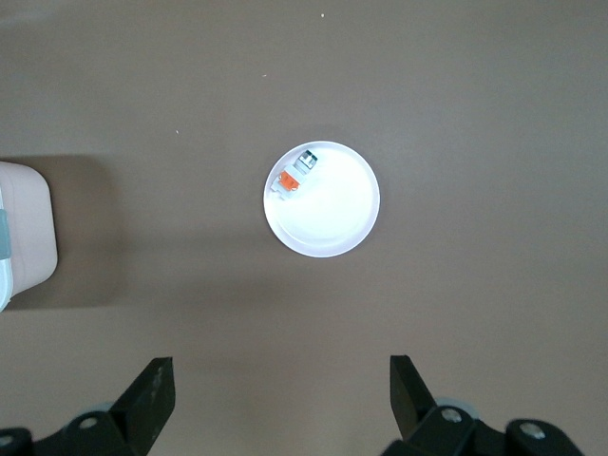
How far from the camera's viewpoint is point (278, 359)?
635mm

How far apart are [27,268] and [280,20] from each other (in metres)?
0.532

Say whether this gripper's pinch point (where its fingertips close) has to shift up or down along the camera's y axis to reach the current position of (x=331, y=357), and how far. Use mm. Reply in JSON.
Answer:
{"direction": "down", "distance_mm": 161}

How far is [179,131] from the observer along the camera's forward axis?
1.951 feet

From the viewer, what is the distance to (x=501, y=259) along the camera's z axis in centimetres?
60.9

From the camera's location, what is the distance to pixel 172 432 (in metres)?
0.653

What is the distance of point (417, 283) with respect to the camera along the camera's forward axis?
24.25 inches

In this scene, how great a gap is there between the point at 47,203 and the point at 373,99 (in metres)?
0.551

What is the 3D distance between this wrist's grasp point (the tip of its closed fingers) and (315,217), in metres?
0.447

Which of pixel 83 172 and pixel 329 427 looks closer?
pixel 83 172

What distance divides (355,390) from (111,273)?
46.7cm

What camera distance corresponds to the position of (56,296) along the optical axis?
0.630m

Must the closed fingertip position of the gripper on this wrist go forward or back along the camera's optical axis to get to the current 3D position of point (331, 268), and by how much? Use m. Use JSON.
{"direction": "forward", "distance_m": 0.452}

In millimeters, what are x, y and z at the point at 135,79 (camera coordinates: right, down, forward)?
(-275, -242, 587)

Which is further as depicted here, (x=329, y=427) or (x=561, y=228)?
(x=329, y=427)

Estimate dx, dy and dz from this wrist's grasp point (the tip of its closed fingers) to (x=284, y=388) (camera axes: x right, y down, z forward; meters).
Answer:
(-0.027, 0.217, 0.477)

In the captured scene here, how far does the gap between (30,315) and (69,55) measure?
1.458 feet

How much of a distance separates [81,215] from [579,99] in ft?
2.734

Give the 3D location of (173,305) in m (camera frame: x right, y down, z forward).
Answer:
(-0.228, 0.130, 0.627)

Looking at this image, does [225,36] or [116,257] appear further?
[116,257]

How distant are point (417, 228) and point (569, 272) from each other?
0.267 meters

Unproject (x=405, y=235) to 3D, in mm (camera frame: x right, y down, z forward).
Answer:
(163, 9, 607)

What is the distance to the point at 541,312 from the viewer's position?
0.618m

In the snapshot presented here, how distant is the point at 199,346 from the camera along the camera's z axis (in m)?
0.635

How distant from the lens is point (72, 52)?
22.99 inches
